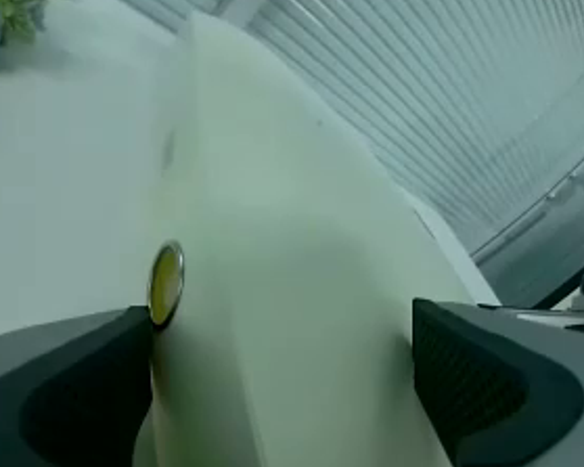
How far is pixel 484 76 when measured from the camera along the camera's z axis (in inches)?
19.87

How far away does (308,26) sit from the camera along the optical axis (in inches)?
14.71

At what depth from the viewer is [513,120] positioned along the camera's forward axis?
2.026ft

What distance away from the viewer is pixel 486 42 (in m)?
0.448

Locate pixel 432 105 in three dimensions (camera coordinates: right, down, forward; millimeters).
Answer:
(268, -229, 534)

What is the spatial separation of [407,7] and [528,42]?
1.006ft

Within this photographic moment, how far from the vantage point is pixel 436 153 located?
0.638 meters

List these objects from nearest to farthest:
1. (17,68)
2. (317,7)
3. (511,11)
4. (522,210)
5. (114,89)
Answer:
(17,68), (114,89), (317,7), (511,11), (522,210)

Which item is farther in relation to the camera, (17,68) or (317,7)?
(317,7)

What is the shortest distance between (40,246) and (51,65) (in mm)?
129

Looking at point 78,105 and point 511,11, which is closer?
point 78,105

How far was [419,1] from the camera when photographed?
14.61 inches

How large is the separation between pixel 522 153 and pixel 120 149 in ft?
3.000

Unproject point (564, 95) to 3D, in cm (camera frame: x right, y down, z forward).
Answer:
(67.9, -29.5, 59.2)

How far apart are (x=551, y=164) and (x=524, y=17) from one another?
551mm

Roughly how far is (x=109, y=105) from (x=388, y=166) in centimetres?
56.2

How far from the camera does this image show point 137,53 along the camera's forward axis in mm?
230

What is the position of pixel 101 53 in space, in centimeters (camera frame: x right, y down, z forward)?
(-14.9, -13.2, 19.2)

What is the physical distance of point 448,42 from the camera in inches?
17.17

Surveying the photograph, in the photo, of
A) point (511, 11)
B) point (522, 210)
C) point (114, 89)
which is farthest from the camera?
point (522, 210)

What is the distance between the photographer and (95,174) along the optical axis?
141 millimetres

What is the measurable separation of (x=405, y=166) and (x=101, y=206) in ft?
2.034

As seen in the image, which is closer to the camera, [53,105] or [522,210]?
[53,105]
